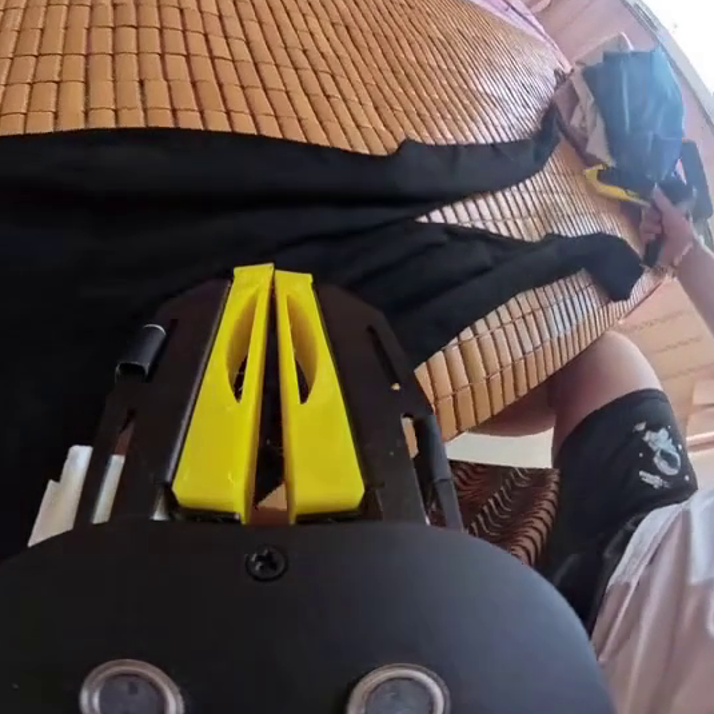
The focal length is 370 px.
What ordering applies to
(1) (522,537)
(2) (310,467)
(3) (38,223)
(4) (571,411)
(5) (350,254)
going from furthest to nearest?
(4) (571,411) → (1) (522,537) → (5) (350,254) → (3) (38,223) → (2) (310,467)

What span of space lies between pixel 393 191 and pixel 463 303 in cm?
12.2

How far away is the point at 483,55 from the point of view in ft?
1.863

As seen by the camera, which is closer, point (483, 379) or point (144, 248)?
point (144, 248)

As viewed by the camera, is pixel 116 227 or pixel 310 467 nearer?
pixel 310 467

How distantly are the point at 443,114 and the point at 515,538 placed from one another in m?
0.526

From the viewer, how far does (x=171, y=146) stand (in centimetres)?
21.5

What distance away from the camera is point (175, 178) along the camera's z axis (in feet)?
0.695

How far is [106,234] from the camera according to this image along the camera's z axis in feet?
0.611

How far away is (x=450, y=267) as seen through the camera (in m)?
0.342

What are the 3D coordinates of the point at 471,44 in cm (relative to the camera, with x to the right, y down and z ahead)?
(26.0, -58.1, 55.4)

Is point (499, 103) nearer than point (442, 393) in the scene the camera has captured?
No

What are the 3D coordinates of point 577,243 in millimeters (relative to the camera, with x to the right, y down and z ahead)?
(331, -146, 494)

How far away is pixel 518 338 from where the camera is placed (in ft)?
1.313

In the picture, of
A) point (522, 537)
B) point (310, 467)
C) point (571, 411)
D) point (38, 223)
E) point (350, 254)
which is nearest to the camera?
point (310, 467)

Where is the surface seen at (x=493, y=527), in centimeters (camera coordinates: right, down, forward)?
(16.6, 20.8, 42.7)

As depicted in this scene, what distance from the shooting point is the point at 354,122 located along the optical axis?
33.4 centimetres

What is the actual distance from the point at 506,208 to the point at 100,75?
1.572 feet

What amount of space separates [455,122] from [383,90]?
0.122 meters

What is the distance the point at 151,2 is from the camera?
0.726ft

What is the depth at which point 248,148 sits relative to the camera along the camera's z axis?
0.822 ft

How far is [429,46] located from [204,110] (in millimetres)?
447

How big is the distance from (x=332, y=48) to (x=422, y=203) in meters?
0.230
